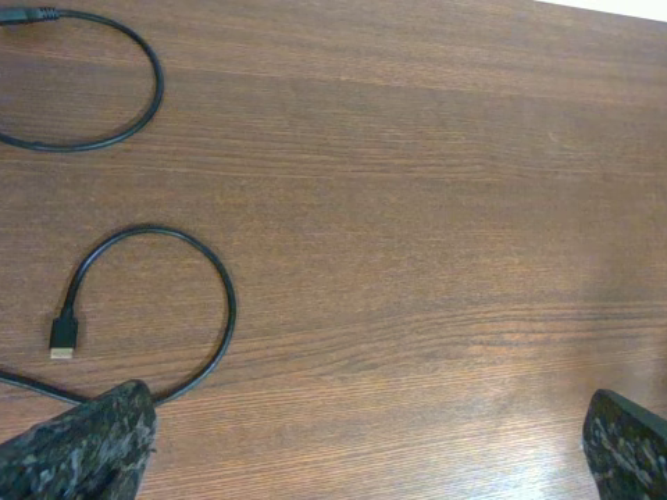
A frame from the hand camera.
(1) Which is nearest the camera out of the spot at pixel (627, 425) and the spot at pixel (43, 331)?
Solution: The spot at pixel (627, 425).
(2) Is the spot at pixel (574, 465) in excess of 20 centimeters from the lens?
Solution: Yes.
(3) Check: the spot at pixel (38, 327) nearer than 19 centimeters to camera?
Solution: No.
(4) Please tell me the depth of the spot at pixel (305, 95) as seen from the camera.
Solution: Approx. 43.2 centimeters.
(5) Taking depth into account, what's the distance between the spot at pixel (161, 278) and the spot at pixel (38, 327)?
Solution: Approx. 8.4 centimeters.
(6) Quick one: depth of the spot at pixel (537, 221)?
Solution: Approx. 44.1 centimeters.
